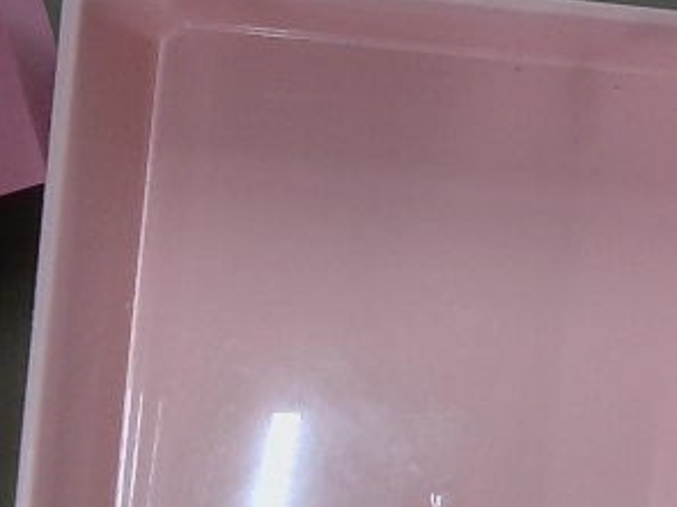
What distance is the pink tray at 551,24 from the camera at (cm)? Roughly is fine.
27 centimetres
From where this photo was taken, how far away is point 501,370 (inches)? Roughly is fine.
15 inches
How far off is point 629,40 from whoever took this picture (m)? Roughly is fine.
0.29 metres
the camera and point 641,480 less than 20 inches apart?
Yes
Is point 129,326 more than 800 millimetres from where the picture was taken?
No
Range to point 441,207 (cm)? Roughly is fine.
36 centimetres
